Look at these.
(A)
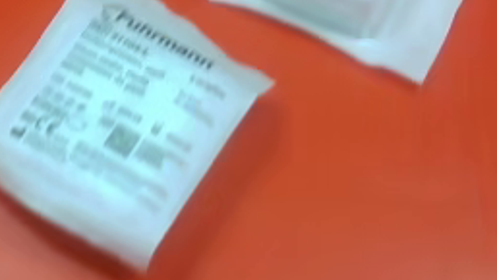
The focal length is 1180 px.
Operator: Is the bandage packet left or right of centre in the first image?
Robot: Left.
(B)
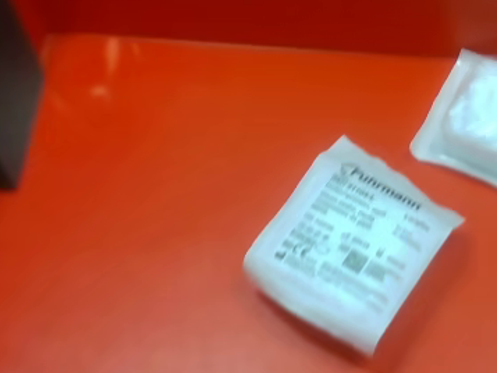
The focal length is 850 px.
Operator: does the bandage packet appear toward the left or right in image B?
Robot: Right.
